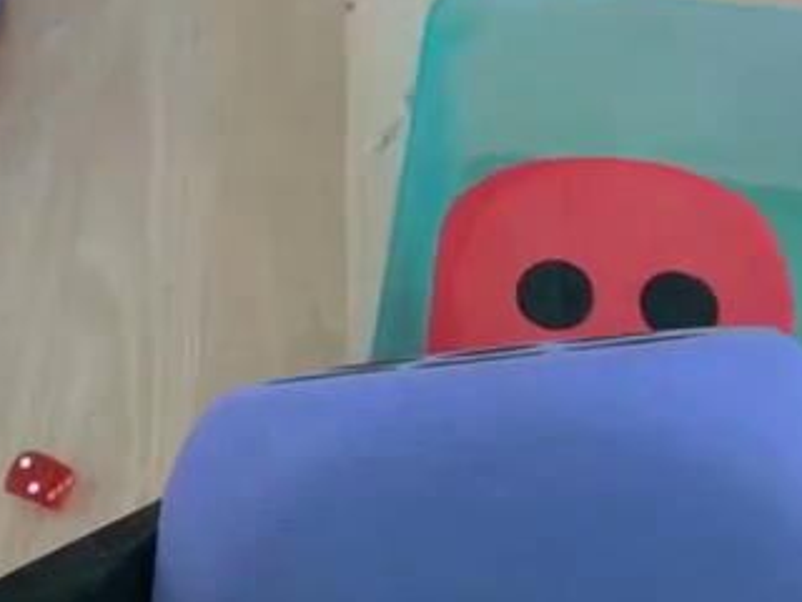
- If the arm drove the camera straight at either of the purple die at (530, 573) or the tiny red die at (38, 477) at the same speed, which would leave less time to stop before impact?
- the purple die
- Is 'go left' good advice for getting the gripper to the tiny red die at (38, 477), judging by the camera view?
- yes
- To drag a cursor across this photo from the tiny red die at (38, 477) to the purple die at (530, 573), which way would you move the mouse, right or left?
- right
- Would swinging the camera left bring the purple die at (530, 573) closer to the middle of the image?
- no
